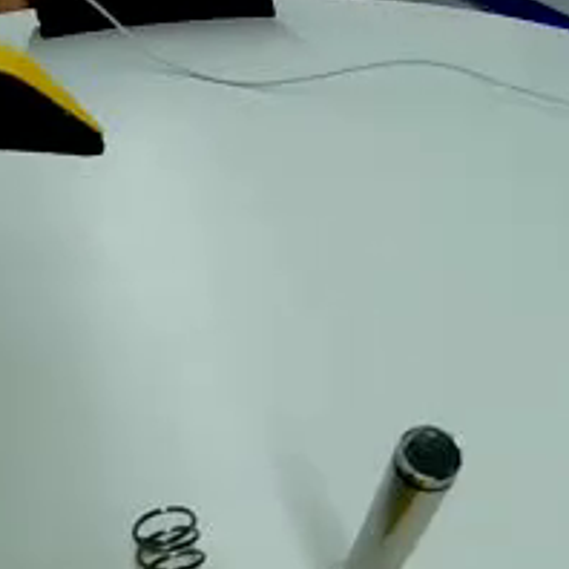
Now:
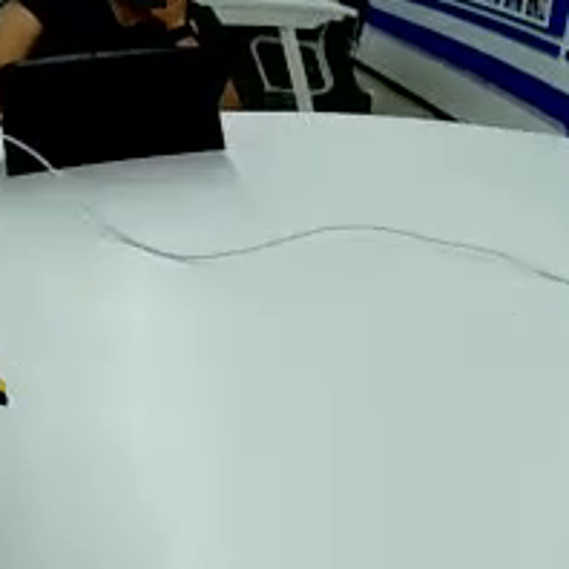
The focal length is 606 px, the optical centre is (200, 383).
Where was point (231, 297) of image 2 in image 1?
[307, 114]
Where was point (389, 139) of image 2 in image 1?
[433, 16]
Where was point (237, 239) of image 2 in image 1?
[301, 74]
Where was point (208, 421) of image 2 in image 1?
[306, 210]
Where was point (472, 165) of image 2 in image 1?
[525, 44]
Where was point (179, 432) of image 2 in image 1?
[273, 219]
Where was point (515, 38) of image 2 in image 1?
out of view
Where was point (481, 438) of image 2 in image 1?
out of view
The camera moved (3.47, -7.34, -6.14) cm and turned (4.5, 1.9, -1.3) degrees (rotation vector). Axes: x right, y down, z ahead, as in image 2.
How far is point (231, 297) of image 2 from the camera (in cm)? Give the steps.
Same point in image 1: (307, 114)
Lens distortion: too large to triangulate
Depth by eye ~ 40.4 cm
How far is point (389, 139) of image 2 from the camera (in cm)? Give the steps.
Same point in image 1: (433, 16)
Lens distortion: too large to triangulate
Depth by eye ~ 67.8 cm
